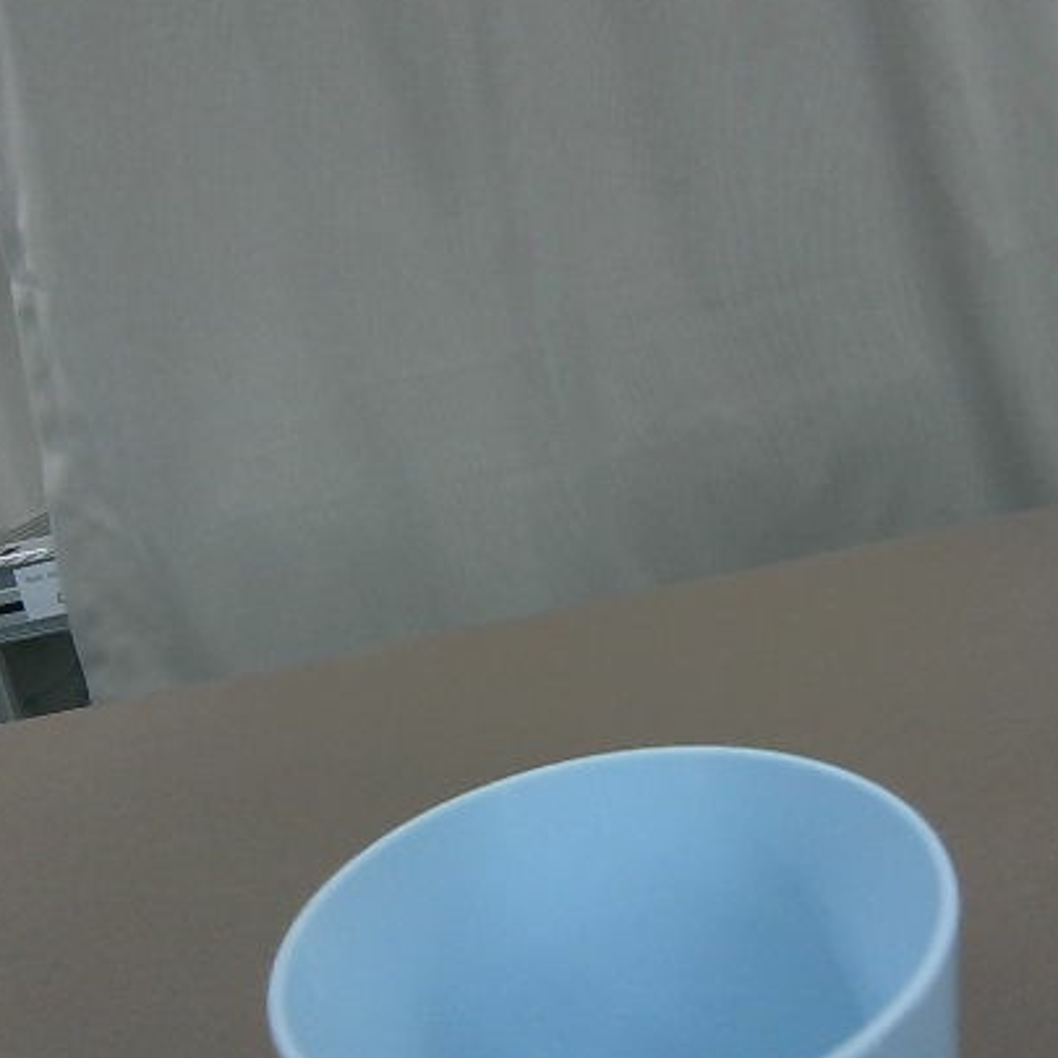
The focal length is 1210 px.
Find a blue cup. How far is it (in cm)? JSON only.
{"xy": [649, 928], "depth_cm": 18.9}
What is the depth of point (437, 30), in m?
1.024
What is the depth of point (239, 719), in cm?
48.5
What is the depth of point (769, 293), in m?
1.088
